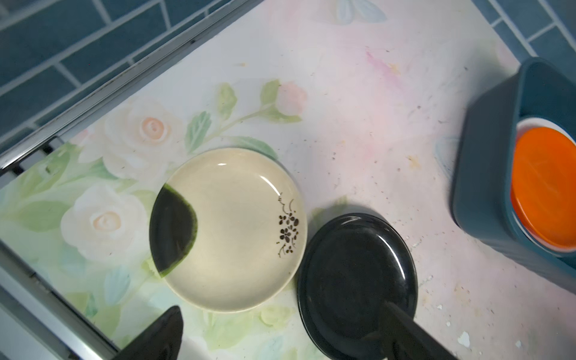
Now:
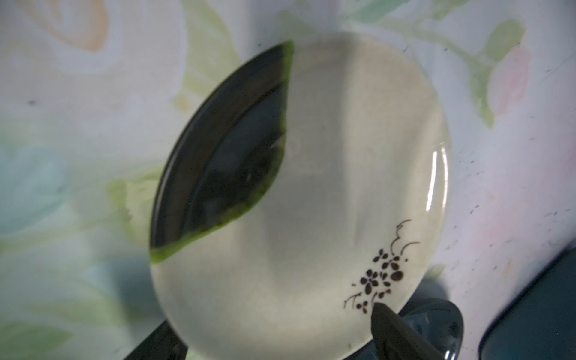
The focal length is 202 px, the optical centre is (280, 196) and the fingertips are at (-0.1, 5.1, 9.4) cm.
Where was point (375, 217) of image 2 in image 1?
[260, 204]
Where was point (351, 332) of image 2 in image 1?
[288, 266]
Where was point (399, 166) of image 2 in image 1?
[254, 176]
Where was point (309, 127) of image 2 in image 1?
[197, 195]
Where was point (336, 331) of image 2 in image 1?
[280, 270]
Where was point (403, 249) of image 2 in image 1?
[289, 207]
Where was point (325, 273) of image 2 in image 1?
[252, 245]
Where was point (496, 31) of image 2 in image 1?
[261, 93]
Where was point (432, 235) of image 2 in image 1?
[295, 193]
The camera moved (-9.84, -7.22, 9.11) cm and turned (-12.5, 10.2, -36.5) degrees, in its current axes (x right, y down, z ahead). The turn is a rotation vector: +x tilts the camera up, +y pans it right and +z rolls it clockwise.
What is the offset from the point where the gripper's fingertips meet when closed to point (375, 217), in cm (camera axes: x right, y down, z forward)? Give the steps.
In image 1: (260, 204)
Lens distortion: small
Corrected for the turn = (260, 204) rotated by (12.5, -10.2, 36.5) degrees = (237, 136)
Shift in x = 237 - 375 = -138 px
Pixels from centre = 237 - 280 = -43 px
Depth = (focal length * move right - pixels from centre * move ahead) / shift = (202 * (-9.84) - (-43) * 9.11) / (-138) = (-1987.68 - (-391.73)) / (-138) = -1595.95 / (-138) = 11.6 cm
Right of the camera = (x - centre x) * depth / focal length = (375 - 280) * 11.6 / 202 = 5.5 cm
Down from the camera = (y - centre y) * depth / focal length = (217 - 196) * 11.6 / 202 = 1.2 cm
Offset = (right, down, depth) - fingertips = (5.5, 1.2, 11.6) - (-0.1, 5.1, 9.4) = (5.6, -3.9, 2.2) cm
Would the fingertips close on that exact spot? no
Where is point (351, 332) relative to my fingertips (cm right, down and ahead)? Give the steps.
In image 1: (288, 266)
Lens distortion: small
Corrected for the turn = (288, 266) rotated by (12.5, -10.2, 36.5) degrees = (225, 204)
Shift in y = 204 - 332 = -128 px
Pixels from centre = 204 - 196 = 8 px
Depth = (focal length * move down - pixels from centre * move ahead) / shift = (202 * (-7.22) - 8 * 9.11) / (-128) = (-1458.44 - 72.88) / (-128) = -1531.32 / (-128) = 12.0 cm
Right of the camera ~ 4.2 cm
Down from the camera ~ 7.5 cm
Offset = (right, down, depth) - fingertips = (4.2, 7.5, 12.0) - (-0.1, 5.1, 9.4) = (4.3, 2.4, 2.6) cm
Would the fingertips close on that exact spot? no
